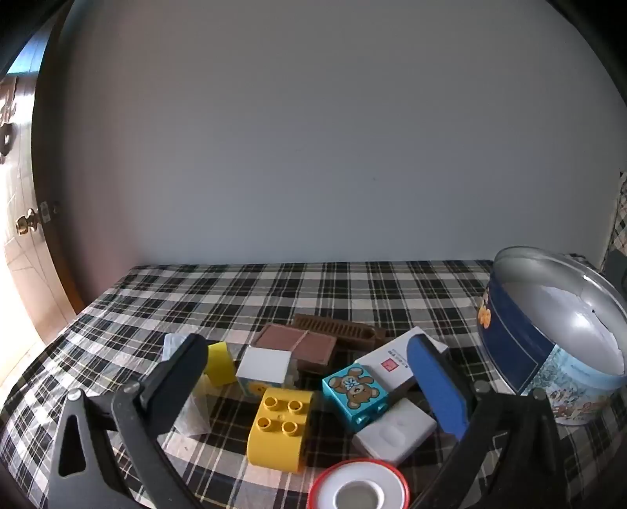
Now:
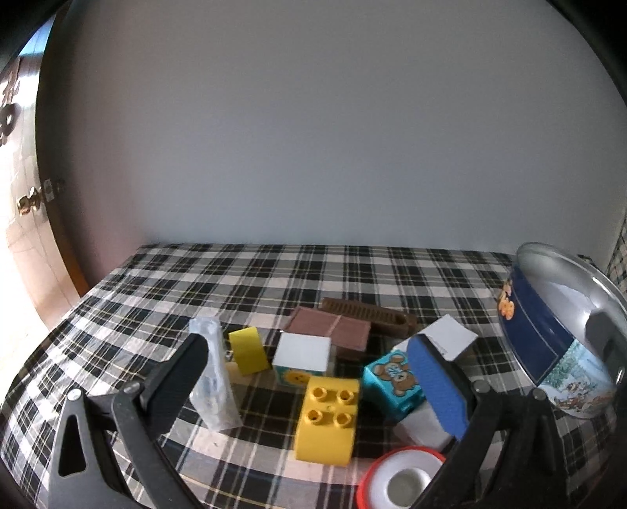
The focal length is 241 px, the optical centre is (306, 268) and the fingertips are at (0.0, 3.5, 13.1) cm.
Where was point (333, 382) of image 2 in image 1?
[286, 393]
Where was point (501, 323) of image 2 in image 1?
[480, 332]
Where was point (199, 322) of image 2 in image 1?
[174, 337]
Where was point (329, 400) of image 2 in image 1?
[281, 409]
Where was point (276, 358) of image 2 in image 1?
[240, 370]
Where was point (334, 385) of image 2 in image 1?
[286, 396]
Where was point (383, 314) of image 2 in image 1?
[351, 329]
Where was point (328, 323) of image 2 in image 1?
[295, 338]
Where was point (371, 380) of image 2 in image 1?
[328, 393]
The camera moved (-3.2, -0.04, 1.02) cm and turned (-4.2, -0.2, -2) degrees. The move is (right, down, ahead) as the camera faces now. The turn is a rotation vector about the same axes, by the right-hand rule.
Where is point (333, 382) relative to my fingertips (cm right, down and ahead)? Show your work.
Match in image 1: (286, 393)
Lens distortion: too large to triangulate
Depth by eye ≈ 14.0 cm
Right of the camera ≈ 1.7 cm
Down from the camera ≈ 7.2 cm
Offset = (right, down, depth) - fingertips = (1.7, 7.2, 14.0) - (0.0, 3.5, 13.1) = (1.7, 3.7, 0.9) cm
Between the fingers? no
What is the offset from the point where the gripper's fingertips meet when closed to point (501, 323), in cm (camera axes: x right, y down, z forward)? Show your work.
Match in image 1: (480, 332)
Lens distortion: too large to triangulate
Depth by eye ≈ 20.0 cm
Right of the camera ≈ 22.0 cm
Down from the camera ≈ 6.2 cm
Offset = (right, down, depth) - fingertips = (22.0, 6.2, 20.0) - (0.0, 3.5, 13.1) = (22.0, 2.7, 6.9) cm
Between the fingers? no
